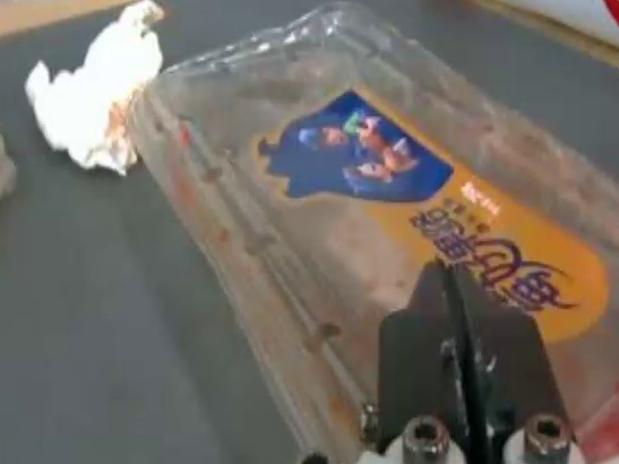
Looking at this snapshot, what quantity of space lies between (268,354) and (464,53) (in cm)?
19.3

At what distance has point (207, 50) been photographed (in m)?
0.332

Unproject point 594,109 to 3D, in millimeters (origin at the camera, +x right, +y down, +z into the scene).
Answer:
(137, -45, 252)

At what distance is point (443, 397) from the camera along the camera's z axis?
0.327 feet

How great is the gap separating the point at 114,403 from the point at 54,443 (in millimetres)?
16

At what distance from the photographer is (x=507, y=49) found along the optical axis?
30.4cm

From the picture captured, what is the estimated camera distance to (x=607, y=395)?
15.1cm

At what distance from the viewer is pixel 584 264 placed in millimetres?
187

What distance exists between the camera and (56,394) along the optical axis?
0.168m

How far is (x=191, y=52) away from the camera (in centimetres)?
33.2

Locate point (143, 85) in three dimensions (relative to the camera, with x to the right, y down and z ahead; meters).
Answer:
(-0.071, -0.047, 0.261)

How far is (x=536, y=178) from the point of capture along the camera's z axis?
22.9cm

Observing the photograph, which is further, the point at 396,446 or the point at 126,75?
the point at 126,75

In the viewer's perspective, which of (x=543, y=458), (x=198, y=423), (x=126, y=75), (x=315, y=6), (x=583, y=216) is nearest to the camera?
(x=543, y=458)

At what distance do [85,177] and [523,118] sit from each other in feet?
0.631

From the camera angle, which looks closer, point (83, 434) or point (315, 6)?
point (83, 434)

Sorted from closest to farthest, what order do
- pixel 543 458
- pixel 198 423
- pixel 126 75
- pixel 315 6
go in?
pixel 543 458
pixel 198 423
pixel 126 75
pixel 315 6

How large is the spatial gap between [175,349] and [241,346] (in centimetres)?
2.0

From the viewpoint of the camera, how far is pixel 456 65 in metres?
0.295

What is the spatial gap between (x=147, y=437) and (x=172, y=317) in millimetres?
38

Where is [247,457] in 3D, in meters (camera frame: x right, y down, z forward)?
(-0.016, 0.044, 0.145)

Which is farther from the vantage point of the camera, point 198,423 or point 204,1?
point 204,1
